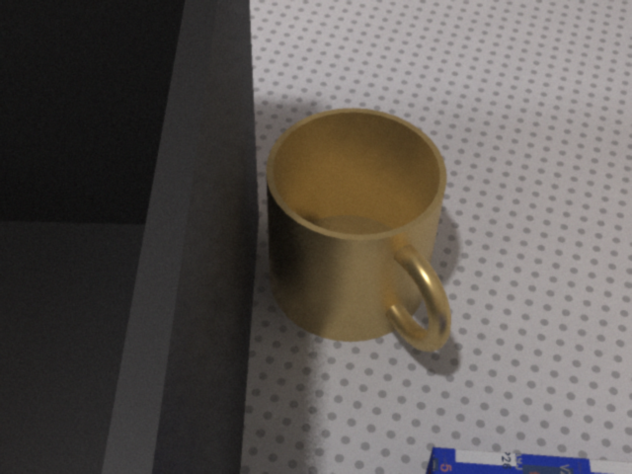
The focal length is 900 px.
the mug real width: 3.1 inches
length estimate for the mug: 4.5 inches
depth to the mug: 18.9 inches
